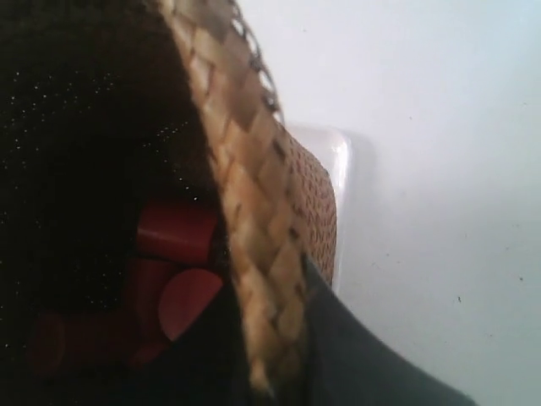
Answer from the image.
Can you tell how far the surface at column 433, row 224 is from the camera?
40.3 centimeters
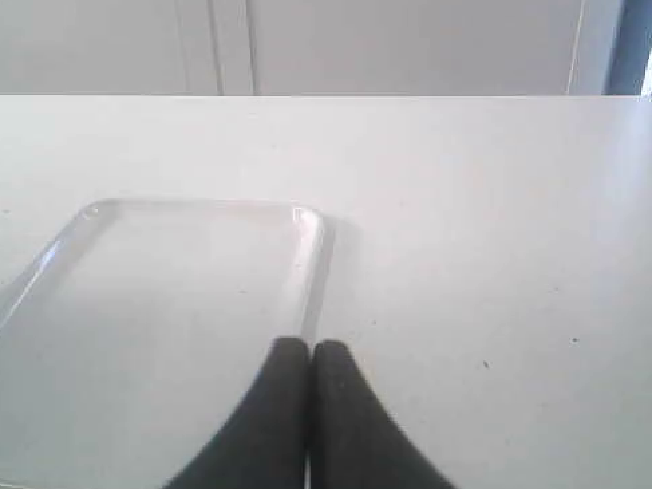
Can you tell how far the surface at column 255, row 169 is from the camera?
58.9 centimeters
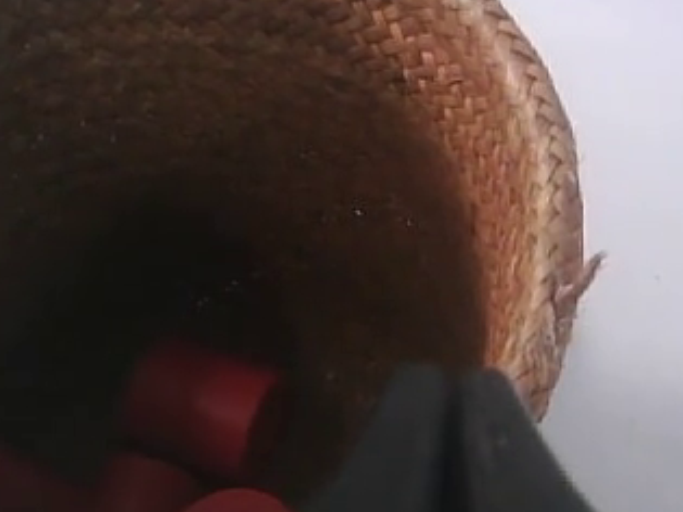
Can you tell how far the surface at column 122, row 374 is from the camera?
50.4 centimeters
